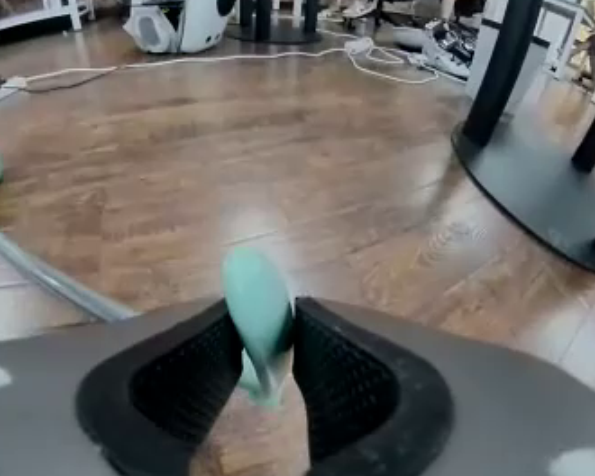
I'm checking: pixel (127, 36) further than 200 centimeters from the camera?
No.

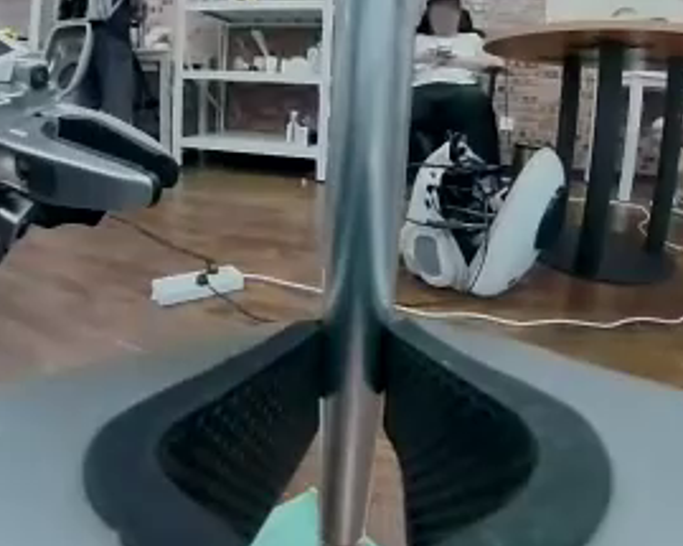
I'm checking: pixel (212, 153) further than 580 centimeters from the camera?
No.

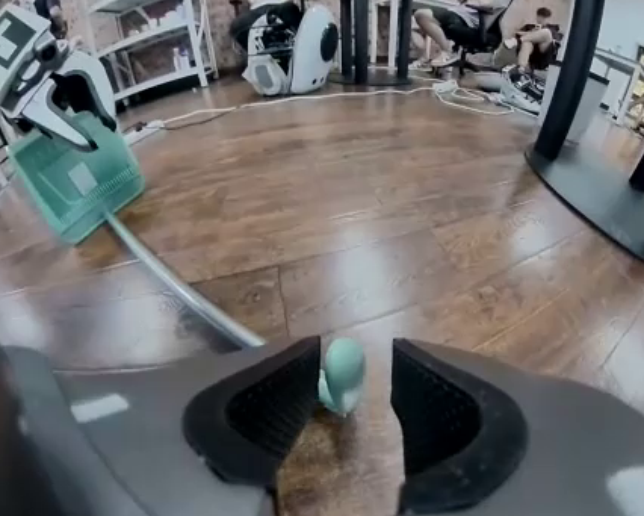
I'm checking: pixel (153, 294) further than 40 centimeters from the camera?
No.

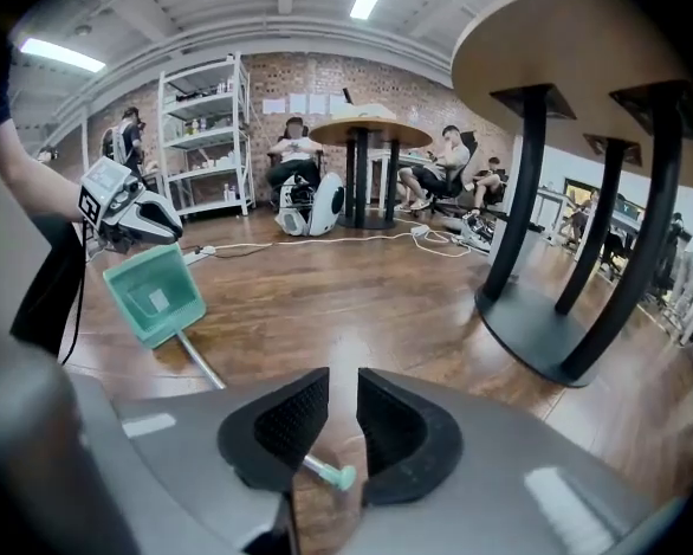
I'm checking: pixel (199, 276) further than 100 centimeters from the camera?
No.

